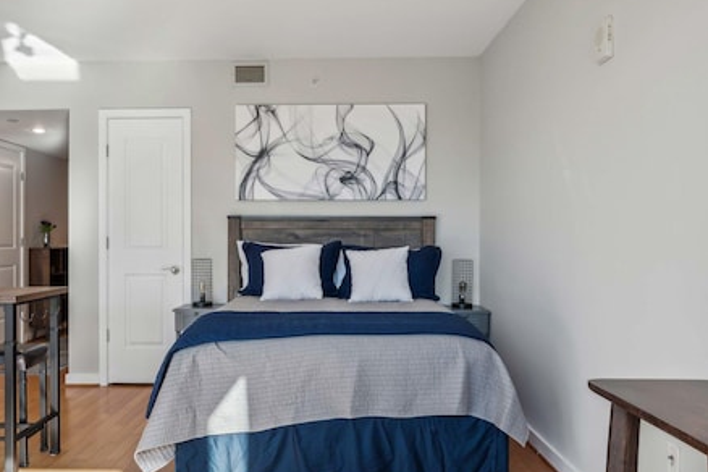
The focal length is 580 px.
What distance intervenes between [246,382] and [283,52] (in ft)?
9.16

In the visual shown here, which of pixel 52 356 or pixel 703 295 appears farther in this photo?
pixel 52 356

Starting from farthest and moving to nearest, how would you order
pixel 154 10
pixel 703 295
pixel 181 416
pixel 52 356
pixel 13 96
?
pixel 13 96 > pixel 154 10 > pixel 52 356 > pixel 181 416 > pixel 703 295

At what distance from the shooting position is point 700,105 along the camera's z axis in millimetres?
1923

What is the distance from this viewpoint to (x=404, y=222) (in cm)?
455

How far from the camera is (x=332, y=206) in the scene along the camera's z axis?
460cm

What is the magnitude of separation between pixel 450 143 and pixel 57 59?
125 inches

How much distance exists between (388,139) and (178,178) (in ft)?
5.59

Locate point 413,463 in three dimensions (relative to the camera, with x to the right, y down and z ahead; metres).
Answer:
(0.26, 1.02, 2.61)

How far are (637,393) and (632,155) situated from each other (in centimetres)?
106

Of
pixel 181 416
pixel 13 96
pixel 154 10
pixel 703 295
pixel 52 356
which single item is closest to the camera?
pixel 703 295

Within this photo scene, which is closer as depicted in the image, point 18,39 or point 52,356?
point 52,356

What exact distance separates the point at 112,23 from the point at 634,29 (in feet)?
10.1

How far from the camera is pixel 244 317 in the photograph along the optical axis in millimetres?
3045

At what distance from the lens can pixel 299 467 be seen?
8.51 ft

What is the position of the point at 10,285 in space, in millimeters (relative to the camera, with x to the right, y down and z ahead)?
(-3765, 541, 6029)

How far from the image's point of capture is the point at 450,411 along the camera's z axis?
2.59 meters

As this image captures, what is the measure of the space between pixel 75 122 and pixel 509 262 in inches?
138

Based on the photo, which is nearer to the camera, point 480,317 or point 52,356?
point 52,356

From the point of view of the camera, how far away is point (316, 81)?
4.58m

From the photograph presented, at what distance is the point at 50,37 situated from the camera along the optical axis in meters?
3.96

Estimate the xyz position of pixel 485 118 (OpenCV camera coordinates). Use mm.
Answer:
(985, -885, 4491)

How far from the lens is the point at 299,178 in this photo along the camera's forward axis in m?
4.56
